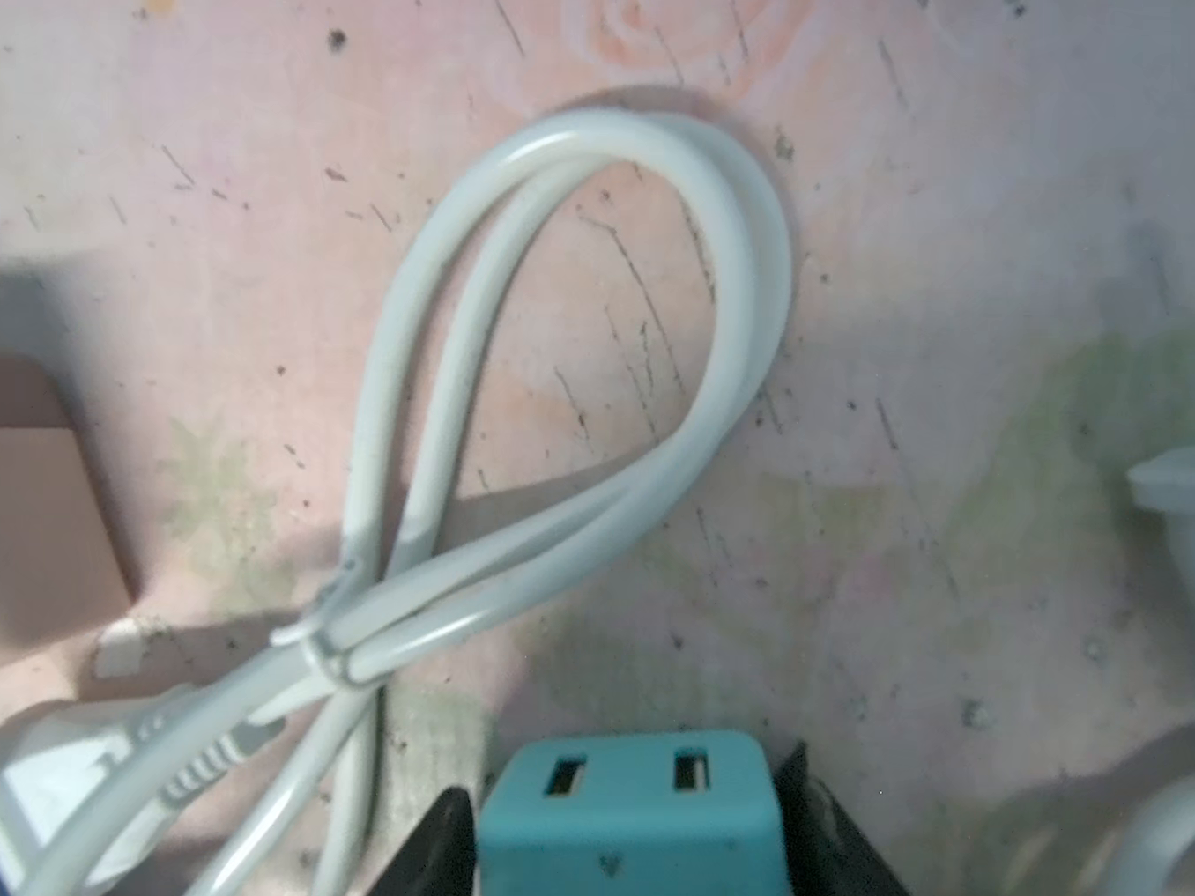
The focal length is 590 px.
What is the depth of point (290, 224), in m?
0.101
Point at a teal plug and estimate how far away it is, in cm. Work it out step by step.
Location: (634, 875)
Edges: (478, 855), (784, 855)
Apparent size = 784 - 478 = 306 px
True size ~ 3.7 cm
Distance = focal length * true size / apparent size = 590 * 3.7 / 306 = 7.1 cm
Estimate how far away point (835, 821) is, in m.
0.082
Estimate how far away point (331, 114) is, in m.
0.100
